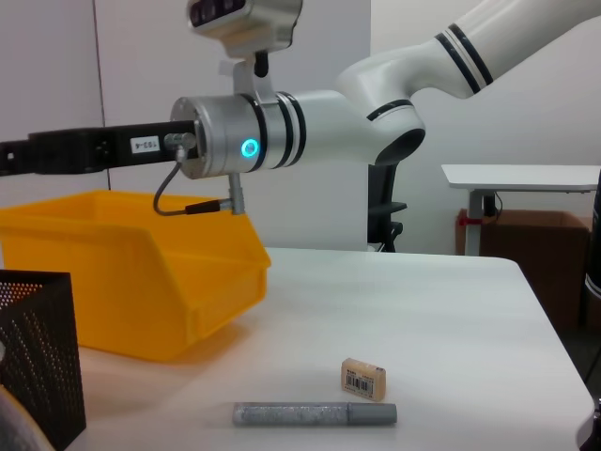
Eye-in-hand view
Now find how far the trash can at <142, 272> is from the grey stick at <315, 413>.

Close to 17.6 cm.

